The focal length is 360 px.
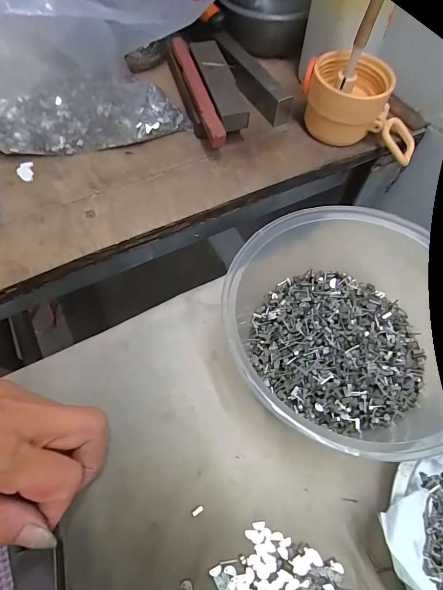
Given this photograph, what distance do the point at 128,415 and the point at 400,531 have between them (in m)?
0.156

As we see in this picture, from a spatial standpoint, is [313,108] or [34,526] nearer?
[34,526]

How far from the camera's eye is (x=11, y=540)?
0.534 ft

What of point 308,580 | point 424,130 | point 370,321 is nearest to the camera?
point 308,580

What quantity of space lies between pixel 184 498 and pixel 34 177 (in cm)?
25.6

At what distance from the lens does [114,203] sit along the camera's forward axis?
27.3cm

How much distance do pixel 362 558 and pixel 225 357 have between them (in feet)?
0.440

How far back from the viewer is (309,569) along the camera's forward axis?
0.604ft

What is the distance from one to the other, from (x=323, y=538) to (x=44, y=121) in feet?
1.166

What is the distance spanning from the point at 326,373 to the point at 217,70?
0.875ft

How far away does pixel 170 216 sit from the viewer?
265 millimetres

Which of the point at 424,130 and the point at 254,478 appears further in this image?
the point at 424,130

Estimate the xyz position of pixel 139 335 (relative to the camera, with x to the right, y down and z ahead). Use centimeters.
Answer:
(-5.8, 2.9, 25.4)

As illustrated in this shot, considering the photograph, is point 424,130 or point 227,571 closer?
point 227,571

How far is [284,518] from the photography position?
0.645 ft

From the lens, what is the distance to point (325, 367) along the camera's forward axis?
21.2cm

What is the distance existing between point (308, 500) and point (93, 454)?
12.3cm

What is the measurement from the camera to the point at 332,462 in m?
0.215

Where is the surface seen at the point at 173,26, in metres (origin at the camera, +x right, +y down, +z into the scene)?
(-0.031, -0.173, 0.230)

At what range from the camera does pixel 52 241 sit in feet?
0.827

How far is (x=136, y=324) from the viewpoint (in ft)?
0.857

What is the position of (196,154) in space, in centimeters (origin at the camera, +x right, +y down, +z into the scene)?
(-2.1, -11.9, 30.1)

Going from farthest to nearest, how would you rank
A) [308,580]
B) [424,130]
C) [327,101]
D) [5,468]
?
1. [424,130]
2. [327,101]
3. [308,580]
4. [5,468]
